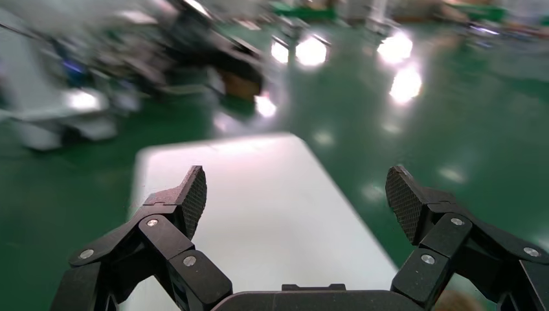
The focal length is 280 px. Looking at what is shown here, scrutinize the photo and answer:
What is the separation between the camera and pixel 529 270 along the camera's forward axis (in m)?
0.081

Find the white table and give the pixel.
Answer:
(259, 214)
